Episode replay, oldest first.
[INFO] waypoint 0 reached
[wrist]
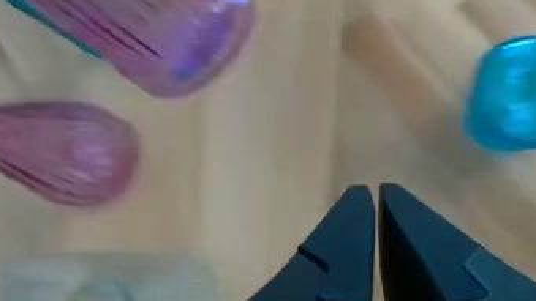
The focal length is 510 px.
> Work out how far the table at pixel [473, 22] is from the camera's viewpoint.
383 millimeters
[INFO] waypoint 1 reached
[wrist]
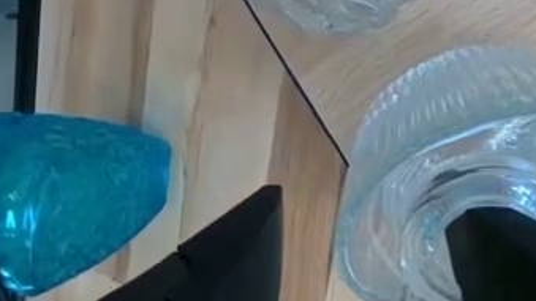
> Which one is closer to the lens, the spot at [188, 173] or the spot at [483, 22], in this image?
the spot at [483, 22]
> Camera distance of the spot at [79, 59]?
329 millimeters
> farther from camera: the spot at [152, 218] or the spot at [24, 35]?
the spot at [24, 35]
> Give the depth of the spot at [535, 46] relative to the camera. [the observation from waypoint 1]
154 millimeters
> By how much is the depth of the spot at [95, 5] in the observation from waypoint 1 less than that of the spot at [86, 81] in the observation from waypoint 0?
81 millimeters
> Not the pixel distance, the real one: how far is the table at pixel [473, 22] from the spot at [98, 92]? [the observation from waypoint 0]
291 millimeters
